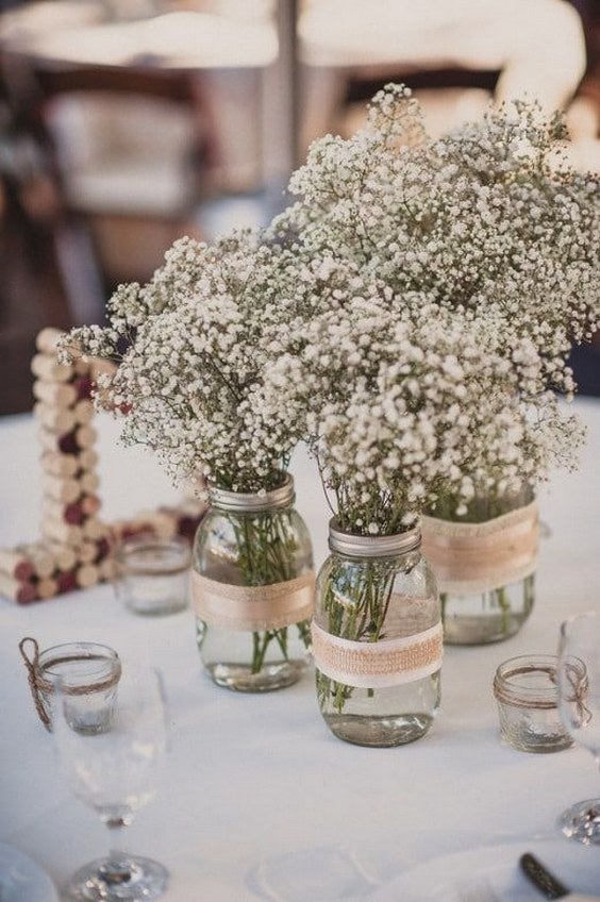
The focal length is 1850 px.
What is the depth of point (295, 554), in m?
1.518
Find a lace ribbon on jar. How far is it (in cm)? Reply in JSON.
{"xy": [253, 603], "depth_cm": 148.6}
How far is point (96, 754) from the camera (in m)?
1.197
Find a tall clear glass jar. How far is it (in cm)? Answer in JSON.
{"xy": [377, 639], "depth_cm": 138.8}
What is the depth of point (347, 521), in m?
1.394
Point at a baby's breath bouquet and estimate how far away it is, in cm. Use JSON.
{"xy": [401, 464], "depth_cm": 130.1}
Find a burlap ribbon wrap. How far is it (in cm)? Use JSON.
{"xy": [378, 658], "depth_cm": 138.3}
